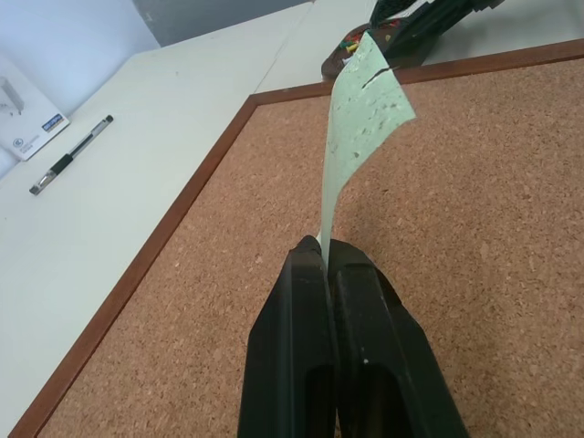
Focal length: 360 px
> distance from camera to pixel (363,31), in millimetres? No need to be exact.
roughly 333 mm
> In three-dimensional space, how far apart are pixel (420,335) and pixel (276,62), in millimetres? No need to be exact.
roughly 387 mm
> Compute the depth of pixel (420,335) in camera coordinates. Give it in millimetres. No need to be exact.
roughly 64 mm
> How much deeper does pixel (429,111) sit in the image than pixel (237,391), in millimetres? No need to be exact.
roughly 74 mm
